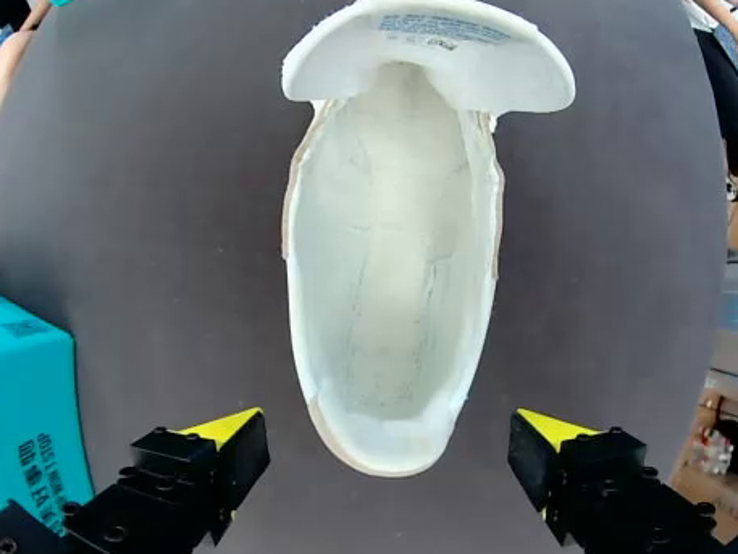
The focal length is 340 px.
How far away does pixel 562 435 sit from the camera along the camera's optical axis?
0.233 feet

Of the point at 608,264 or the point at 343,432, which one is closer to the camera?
the point at 343,432

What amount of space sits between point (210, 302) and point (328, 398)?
138 mm

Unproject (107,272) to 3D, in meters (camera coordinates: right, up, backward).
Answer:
(-0.214, 0.006, -0.219)

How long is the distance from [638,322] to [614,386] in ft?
0.197

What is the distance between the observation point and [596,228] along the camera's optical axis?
223 mm

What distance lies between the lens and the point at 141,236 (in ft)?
0.719

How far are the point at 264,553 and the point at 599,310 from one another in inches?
14.12

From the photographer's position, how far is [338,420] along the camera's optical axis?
0.116 meters

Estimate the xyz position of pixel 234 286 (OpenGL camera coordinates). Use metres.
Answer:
(-0.091, -0.006, -0.221)

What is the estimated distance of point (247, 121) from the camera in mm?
219

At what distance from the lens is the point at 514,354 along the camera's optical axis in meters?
0.224

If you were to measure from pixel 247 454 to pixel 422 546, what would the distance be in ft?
0.773

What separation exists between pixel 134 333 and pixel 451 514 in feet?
0.958

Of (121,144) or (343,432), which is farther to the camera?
(121,144)

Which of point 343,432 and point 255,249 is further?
point 255,249

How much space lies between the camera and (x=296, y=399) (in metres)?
0.222

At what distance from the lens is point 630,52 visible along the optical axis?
22.1cm

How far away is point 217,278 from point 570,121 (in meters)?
0.296

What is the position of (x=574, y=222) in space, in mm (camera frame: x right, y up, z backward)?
(154, 43, -223)

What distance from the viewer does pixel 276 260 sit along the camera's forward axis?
0.221 m
